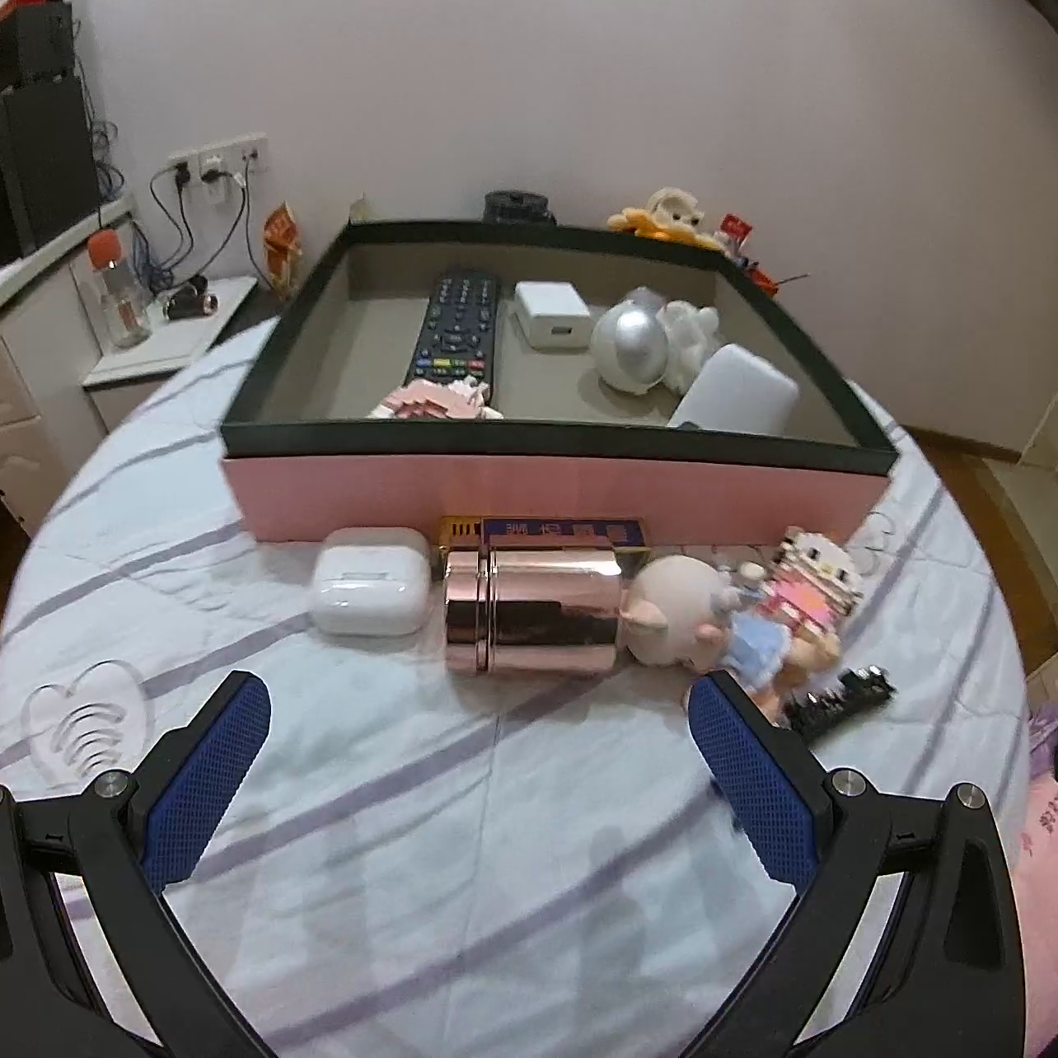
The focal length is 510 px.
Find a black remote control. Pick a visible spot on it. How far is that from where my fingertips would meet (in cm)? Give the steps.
Where the fingertips would meet: at (473, 661), depth ~ 13.1 cm
Black remote control: at (456, 338), depth ~ 26.6 cm
Ahead = object depth - fingertip depth = 26.6 - 13.1 = 13.5 cm
Right of the fingertips ~ -0.9 cm
Down from the fingertips ~ -14.0 cm
Total distance = sqrt(ahead**2 + right**2 + down**2) = sqrt(13.5**2 + (-0.9)**2 + (-14.0)**2) = 19.5 cm
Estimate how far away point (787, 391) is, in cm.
19.3
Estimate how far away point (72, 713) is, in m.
0.14
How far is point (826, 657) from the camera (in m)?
0.14
